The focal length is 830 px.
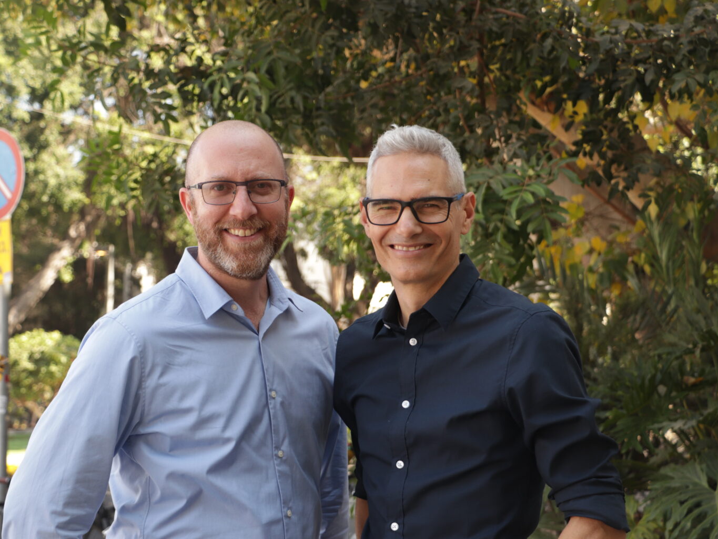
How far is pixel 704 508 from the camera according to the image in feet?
11.6

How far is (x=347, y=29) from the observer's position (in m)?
4.29

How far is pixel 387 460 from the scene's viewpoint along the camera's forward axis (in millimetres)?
2105

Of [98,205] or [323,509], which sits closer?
[323,509]

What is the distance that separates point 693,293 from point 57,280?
2896 cm

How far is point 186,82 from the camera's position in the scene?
181 inches

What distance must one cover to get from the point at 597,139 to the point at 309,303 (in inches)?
94.0

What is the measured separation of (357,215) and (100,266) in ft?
98.4

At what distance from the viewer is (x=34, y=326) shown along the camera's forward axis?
3139 centimetres

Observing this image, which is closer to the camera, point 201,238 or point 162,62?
point 201,238

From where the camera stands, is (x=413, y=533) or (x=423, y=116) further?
(x=423, y=116)

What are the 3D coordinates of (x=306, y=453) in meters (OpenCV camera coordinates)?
(-0.15, 0.52, 2.36)

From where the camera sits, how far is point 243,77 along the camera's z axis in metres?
4.17

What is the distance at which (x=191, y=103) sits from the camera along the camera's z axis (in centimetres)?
500

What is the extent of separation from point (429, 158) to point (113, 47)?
2.92 metres

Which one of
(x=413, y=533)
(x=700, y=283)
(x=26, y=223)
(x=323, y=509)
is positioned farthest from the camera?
(x=26, y=223)

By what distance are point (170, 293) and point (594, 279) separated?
3624 millimetres

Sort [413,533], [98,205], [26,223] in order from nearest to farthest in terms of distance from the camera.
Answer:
[413,533]
[98,205]
[26,223]

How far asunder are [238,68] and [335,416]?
2.20 metres

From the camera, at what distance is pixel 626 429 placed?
3859mm

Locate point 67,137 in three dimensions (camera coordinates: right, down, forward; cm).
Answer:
(-766, -346, 2175)

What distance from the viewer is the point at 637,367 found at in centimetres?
419

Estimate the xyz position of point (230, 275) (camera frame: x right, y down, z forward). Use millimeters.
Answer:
(-360, 15, 2328)
